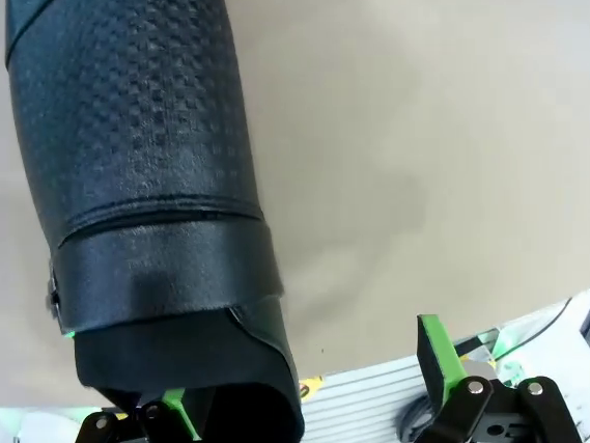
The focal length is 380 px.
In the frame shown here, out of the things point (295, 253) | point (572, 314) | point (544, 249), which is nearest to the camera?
point (295, 253)

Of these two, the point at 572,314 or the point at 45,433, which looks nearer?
the point at 45,433

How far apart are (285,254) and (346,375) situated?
0.362 meters

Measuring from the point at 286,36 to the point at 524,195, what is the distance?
17.0 cm

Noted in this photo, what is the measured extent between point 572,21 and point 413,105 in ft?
0.389

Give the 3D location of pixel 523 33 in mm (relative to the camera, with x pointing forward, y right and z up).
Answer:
(151, 116, 97)

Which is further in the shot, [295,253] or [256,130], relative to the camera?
[295,253]

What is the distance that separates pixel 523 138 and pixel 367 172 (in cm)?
9.7

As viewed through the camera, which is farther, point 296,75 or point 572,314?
point 572,314

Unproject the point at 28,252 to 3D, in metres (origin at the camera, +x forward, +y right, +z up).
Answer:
(0.164, -0.141, -0.016)

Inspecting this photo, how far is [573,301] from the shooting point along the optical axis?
508 millimetres

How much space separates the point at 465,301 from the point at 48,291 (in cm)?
26.7

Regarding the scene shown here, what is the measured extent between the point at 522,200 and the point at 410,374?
0.399 metres

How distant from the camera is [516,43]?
15.4 centimetres

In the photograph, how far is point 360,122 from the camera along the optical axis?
0.538ft

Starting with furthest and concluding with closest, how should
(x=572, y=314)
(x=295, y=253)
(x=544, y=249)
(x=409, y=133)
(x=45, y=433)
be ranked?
(x=572, y=314), (x=45, y=433), (x=544, y=249), (x=295, y=253), (x=409, y=133)

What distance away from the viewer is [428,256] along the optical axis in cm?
21.3

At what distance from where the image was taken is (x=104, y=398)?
0.754 ft

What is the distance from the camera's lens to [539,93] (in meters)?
0.170

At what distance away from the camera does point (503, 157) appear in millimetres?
187

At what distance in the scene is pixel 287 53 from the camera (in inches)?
5.64

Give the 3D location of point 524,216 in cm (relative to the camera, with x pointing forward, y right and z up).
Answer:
(21.4, 14.8, 0.4)

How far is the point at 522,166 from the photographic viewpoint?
0.193m
